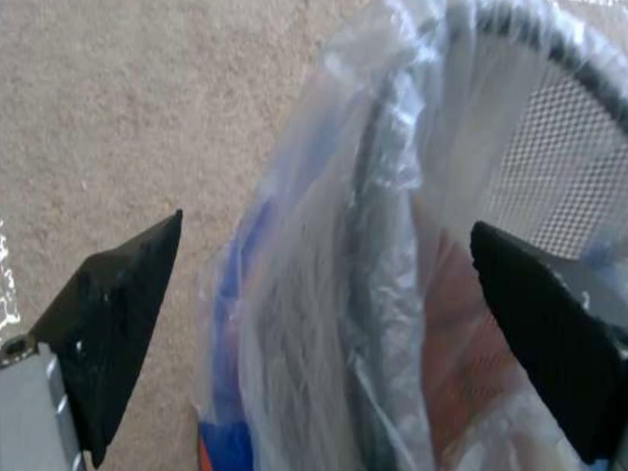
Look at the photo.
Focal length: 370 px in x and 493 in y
- At what distance from the camera does the spot at pixel (251,6) appear? Roughly is fine.
- approx. 433 mm
- Between the spot at pixel (6,20) and the spot at pixel (234,31), what's the distance? Roughly is fine.
- approx. 208 mm
- Let me check the distance from the spot at pixel (301,68) to the spot at pixel (251,6). Roughly is fine.
- approx. 79 mm
- depth from camera for the spot at pixel (152,399)
Roughly is fine.
- approx. 284 mm
